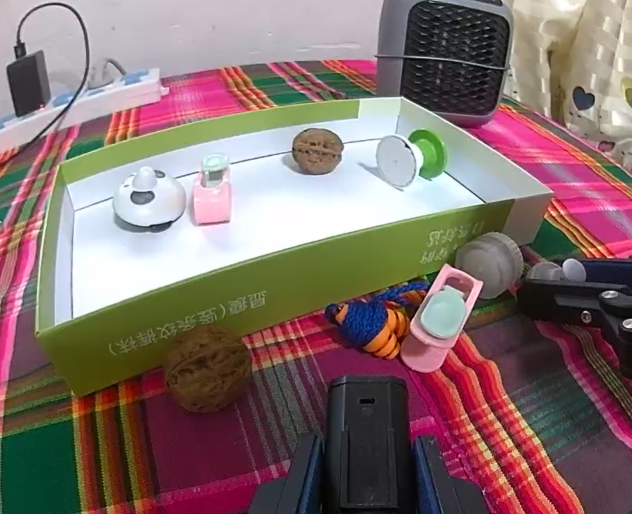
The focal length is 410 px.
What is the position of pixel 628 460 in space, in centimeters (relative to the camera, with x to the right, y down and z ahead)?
(12.0, 7.3, 11.0)

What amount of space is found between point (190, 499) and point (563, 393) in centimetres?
14.4

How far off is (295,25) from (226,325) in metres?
0.565

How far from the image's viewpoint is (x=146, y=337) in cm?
13.1

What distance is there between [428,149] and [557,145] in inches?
8.65

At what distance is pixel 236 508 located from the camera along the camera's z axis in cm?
10.4

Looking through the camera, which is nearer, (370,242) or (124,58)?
(370,242)

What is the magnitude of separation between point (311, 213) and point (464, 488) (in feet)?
0.543

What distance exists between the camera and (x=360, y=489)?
9.2 centimetres

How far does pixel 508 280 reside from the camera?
0.162 m

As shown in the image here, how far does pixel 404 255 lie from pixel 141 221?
0.131m

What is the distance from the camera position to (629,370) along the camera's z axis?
0.095 m

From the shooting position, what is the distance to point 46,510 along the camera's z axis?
97 millimetres

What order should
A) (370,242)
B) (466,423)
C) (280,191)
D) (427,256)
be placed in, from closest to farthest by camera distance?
(466,423), (370,242), (427,256), (280,191)

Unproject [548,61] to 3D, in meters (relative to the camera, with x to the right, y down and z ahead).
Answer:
(0.419, -0.401, 0.640)

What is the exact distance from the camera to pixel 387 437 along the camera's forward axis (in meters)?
0.104

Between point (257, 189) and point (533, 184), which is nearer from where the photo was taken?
point (533, 184)

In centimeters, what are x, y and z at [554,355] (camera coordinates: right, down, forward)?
(10.2, 3.9, 15.2)

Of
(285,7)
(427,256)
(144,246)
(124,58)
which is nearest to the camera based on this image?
(427,256)

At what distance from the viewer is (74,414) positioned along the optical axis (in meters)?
0.126

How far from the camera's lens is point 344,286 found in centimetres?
16.4

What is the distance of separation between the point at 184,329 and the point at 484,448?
0.366 ft

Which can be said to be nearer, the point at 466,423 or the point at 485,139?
the point at 466,423
